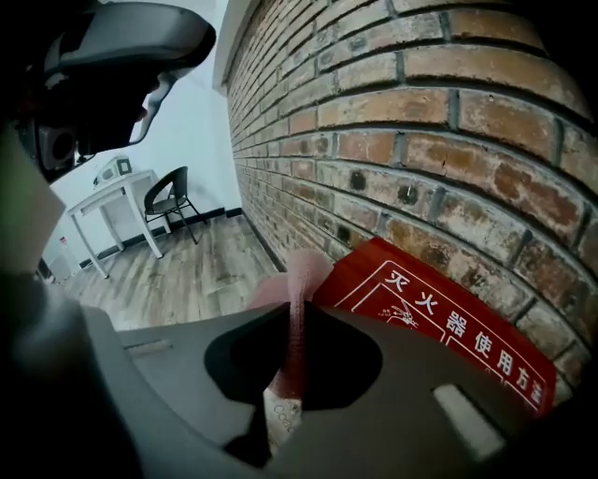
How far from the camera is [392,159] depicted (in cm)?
16.0

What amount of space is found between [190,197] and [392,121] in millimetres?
1875

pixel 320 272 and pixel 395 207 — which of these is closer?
pixel 320 272

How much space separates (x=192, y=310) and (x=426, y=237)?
983 mm

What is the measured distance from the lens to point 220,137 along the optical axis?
118.4 cm

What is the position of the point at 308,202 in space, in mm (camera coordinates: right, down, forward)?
(25, -88, 375)

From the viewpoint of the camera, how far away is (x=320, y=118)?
237 mm

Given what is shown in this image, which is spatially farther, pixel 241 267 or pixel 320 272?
pixel 241 267

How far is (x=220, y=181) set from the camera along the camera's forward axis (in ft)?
4.623

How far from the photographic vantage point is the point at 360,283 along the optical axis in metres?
0.137

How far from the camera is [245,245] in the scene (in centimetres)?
110.6

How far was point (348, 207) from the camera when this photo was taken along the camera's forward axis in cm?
26.3

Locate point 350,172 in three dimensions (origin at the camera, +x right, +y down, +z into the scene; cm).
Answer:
(9.1, -11.1, 23.0)

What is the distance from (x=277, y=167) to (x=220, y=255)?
2.795 feet

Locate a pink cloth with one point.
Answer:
(298, 282)

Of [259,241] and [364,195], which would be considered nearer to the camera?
[364,195]

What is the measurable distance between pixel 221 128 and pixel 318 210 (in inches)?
61.17

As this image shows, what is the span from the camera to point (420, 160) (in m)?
0.129
